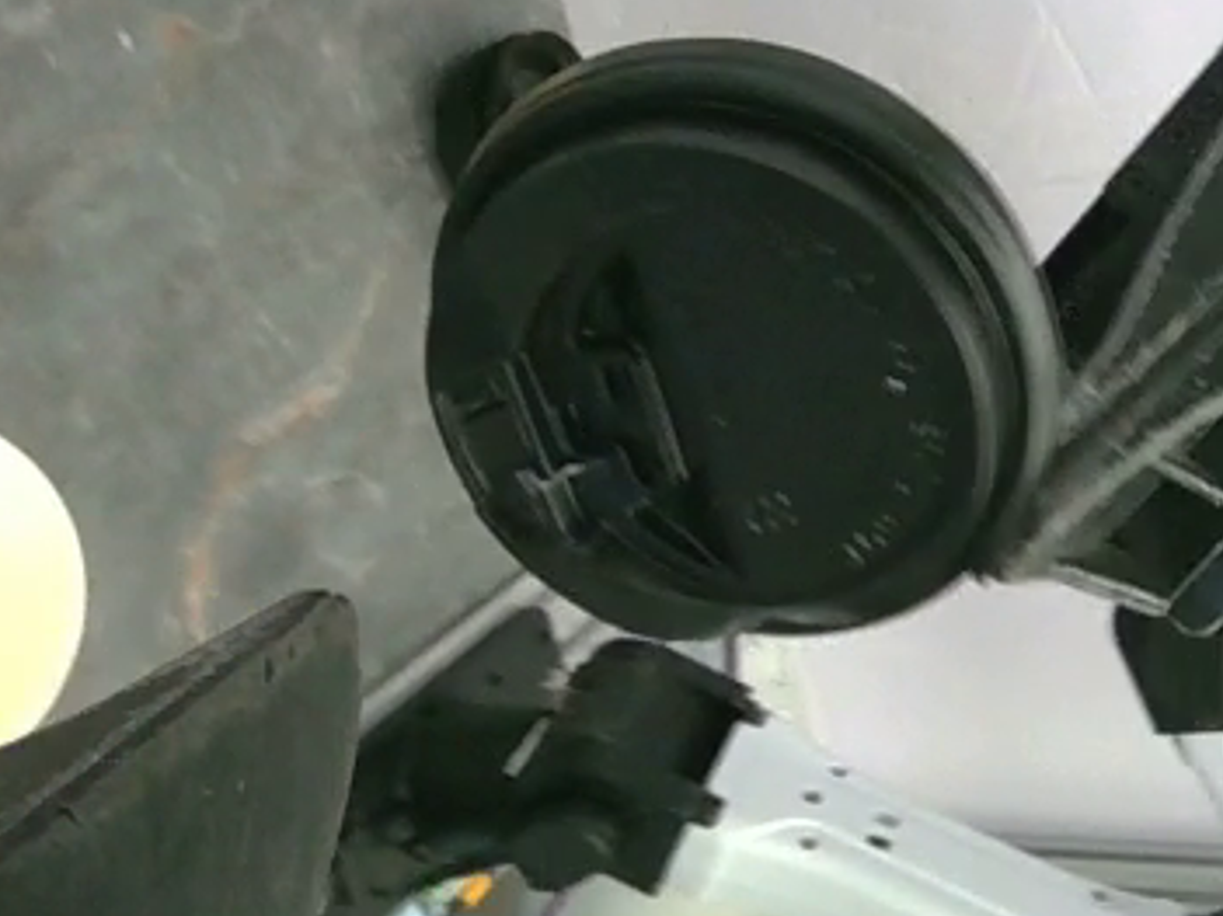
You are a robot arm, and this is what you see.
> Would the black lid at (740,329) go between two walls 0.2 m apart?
yes
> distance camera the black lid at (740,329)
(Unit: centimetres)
Close to 19.3 cm.
